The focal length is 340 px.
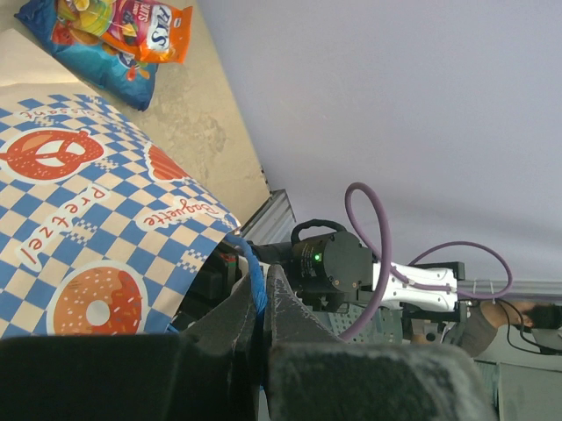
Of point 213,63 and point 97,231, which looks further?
point 213,63

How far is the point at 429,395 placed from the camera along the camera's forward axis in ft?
0.097

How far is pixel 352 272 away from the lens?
310 millimetres

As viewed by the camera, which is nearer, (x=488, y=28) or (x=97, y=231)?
(x=97, y=231)

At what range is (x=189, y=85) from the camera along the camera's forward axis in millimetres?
635

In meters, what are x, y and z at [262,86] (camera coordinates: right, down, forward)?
(-0.052, -0.283, 0.757)

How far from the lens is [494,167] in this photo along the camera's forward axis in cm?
64.9

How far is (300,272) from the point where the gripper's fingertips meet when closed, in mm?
175

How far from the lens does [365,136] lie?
0.723 metres

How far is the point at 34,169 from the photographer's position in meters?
0.195

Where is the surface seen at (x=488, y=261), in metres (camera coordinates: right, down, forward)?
(0.455, 0.108, 0.757)

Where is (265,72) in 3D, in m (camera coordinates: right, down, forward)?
(-0.043, -0.306, 0.736)

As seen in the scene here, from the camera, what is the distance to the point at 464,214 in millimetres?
725

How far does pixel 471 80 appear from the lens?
0.589m

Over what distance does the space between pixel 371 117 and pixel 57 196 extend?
2.042 feet

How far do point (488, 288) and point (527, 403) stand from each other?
2523 millimetres

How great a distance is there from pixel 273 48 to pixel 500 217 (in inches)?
22.91

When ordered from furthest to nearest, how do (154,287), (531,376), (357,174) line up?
(531,376) → (357,174) → (154,287)

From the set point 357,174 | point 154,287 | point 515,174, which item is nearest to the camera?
point 154,287

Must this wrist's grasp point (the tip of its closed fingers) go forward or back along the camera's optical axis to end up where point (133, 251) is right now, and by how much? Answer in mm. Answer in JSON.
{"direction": "forward", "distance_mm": 24}

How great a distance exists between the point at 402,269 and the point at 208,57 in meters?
0.551

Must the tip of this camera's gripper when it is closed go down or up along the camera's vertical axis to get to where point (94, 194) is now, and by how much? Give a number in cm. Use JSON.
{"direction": "up", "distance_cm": 3.5}

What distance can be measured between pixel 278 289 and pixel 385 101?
0.642 m

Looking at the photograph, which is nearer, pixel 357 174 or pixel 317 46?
pixel 317 46

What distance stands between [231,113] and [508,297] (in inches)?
28.52

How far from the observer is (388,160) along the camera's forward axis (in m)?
0.730

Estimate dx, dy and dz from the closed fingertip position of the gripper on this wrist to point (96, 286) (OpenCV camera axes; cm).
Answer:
(-8.3, 1.0, 1.6)
